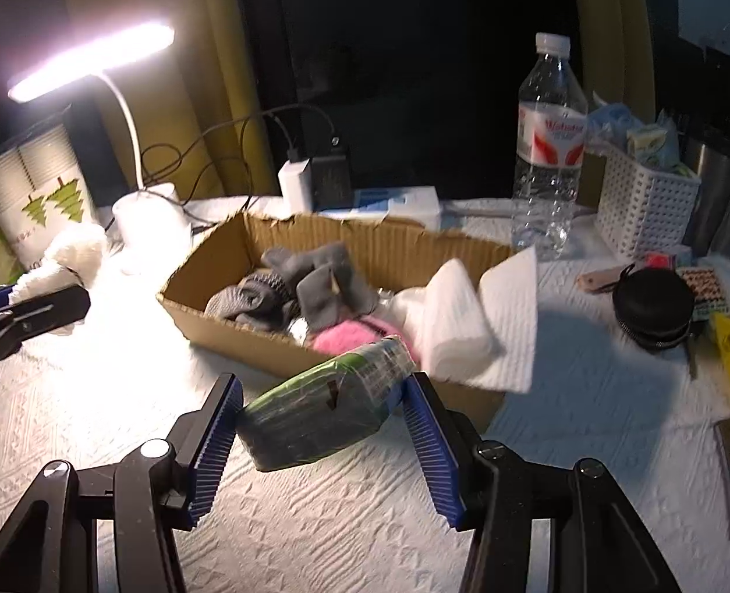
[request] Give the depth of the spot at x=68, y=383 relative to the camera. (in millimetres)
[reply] around 251 millimetres
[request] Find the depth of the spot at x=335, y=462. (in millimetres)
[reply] around 212 millimetres
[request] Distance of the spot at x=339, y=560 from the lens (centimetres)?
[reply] around 16.3 centimetres
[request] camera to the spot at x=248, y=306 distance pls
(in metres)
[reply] around 0.233 metres
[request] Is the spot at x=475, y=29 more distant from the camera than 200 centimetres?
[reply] no
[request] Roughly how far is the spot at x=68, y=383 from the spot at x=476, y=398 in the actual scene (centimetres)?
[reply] around 35.1 centimetres
